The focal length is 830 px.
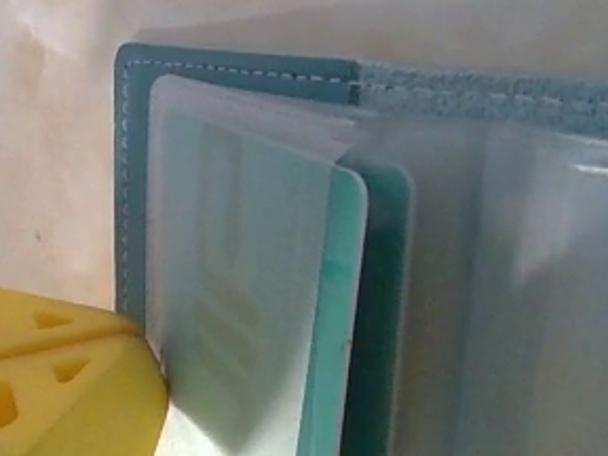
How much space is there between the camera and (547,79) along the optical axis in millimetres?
96

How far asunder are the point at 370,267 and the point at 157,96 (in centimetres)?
5.3

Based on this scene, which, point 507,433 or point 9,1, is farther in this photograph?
point 9,1

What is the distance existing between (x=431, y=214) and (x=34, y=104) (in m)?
0.096

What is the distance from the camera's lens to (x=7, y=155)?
0.563 feet

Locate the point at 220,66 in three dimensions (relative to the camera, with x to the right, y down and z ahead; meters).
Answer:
(-0.013, -0.025, 0.128)

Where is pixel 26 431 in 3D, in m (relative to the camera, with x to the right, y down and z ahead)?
(-0.037, 0.027, 0.109)

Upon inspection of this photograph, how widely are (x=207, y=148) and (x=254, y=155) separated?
1.1 centimetres

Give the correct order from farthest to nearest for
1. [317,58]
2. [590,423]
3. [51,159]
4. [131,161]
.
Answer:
1. [51,159]
2. [131,161]
3. [317,58]
4. [590,423]

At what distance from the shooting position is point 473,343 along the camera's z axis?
10.0 centimetres

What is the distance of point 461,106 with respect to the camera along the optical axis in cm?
10.3

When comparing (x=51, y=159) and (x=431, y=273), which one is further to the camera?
(x=51, y=159)

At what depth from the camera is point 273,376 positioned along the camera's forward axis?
0.358ft

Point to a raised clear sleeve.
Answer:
[237, 302]

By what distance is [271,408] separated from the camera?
0.361 feet

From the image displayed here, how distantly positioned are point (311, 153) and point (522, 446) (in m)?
0.041

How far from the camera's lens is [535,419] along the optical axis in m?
0.095

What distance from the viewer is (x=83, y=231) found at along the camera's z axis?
15.8cm
